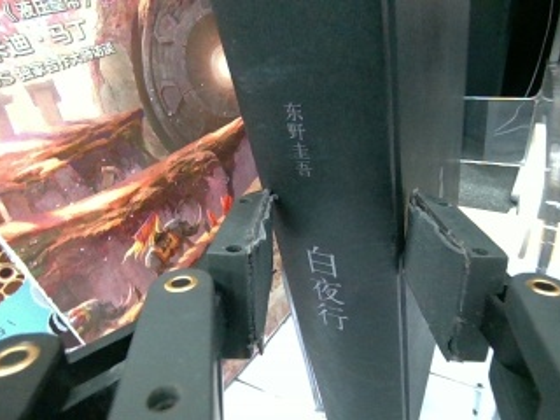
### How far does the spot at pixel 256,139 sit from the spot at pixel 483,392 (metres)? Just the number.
0.185

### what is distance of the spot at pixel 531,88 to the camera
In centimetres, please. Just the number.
146.3

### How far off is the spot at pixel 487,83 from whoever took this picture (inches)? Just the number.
50.9

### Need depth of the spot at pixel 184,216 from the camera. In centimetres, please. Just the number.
19.0

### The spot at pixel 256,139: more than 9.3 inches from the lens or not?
No.

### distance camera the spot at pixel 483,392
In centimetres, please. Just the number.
19.1

